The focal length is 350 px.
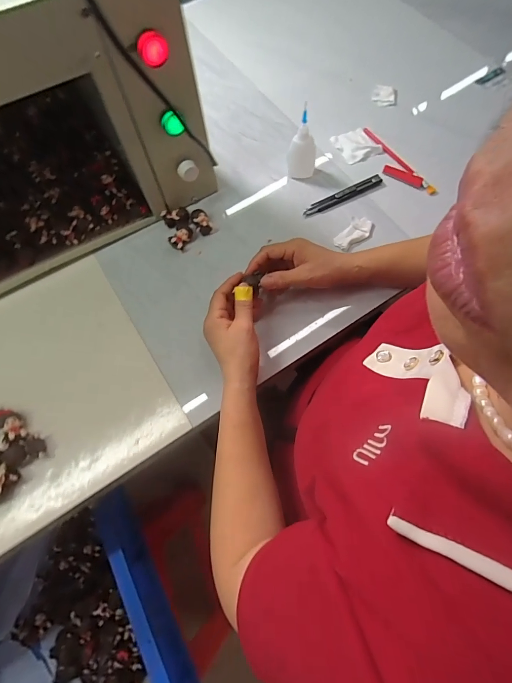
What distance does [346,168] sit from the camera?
0.56m

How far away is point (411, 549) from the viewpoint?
16.1 centimetres

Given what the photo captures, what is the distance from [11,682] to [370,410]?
0.77 meters

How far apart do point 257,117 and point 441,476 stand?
644 mm

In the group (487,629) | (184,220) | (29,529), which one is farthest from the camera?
(184,220)

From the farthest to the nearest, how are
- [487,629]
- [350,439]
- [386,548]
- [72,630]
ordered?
[72,630] > [350,439] > [386,548] > [487,629]

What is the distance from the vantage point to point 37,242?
1.618ft

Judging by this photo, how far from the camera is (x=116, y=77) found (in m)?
0.35

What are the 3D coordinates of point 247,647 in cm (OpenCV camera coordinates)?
(-0.6, 23.0, 27.3)

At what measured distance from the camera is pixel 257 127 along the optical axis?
1.982 ft

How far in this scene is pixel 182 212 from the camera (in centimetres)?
52.0

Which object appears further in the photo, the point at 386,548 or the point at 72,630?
the point at 72,630

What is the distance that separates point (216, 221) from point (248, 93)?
0.31 meters

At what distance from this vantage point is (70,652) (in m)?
0.57

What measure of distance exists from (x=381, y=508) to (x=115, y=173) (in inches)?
21.25

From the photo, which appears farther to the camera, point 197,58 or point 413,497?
point 197,58

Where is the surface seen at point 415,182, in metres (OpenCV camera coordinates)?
(0.254, -0.254, 0.543)

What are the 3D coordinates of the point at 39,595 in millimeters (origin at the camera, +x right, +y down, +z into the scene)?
(-361, 423, 616)

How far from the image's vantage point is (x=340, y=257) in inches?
17.51

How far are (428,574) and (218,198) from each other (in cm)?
53.1

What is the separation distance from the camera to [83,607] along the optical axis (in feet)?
1.93

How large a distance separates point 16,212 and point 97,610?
0.62 meters

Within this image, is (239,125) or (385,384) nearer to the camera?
(385,384)
